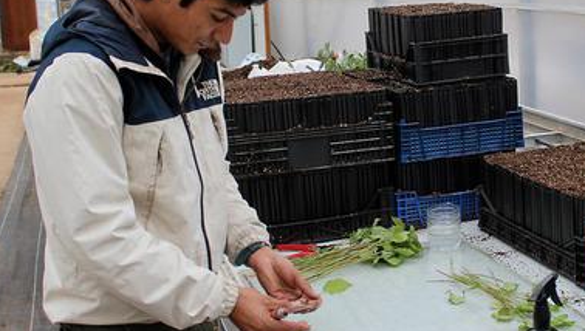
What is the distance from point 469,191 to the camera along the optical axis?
2848 millimetres

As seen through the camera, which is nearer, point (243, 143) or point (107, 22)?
point (107, 22)

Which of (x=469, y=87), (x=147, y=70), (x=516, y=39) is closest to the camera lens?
(x=147, y=70)

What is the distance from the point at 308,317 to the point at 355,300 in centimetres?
14

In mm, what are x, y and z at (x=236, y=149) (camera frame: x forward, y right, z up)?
(2743, -165, 48)

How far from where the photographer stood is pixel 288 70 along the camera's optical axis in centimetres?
500

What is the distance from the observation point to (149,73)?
5.12 ft

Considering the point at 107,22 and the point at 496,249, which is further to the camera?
the point at 496,249

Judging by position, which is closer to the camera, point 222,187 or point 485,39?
point 222,187

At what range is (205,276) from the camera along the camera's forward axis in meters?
1.58

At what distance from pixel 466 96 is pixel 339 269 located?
747 mm

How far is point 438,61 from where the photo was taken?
2.89m

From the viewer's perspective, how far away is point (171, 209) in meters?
1.63

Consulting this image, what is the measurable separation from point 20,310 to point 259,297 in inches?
130

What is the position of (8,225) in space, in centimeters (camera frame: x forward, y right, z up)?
(617, -182, -38)

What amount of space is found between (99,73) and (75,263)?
13.2 inches

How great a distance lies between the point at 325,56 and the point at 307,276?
13.7 ft

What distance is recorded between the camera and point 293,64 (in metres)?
5.21

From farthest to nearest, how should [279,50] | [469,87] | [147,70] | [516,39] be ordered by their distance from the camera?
[279,50] > [516,39] > [469,87] > [147,70]

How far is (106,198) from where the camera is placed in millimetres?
1501

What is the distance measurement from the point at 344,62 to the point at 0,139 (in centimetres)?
528

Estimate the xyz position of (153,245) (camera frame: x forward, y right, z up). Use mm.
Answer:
(1538, -224, -129)

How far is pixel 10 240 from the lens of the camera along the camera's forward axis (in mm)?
5810
